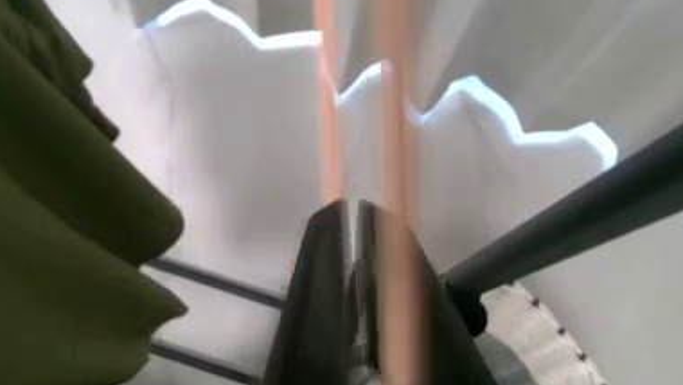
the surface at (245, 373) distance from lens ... 100.3 cm
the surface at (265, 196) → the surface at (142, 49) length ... 39.4 cm
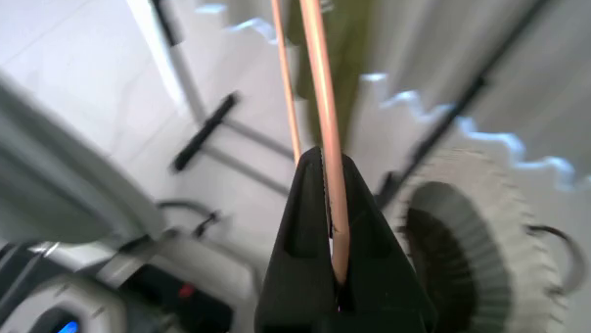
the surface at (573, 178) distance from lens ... 125.3 cm
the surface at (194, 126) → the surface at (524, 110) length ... 126.8 cm
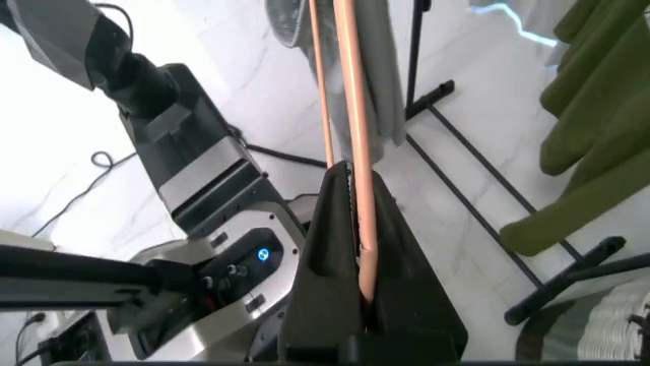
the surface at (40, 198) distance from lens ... 133.7 cm
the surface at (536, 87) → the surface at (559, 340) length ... 88.2 cm
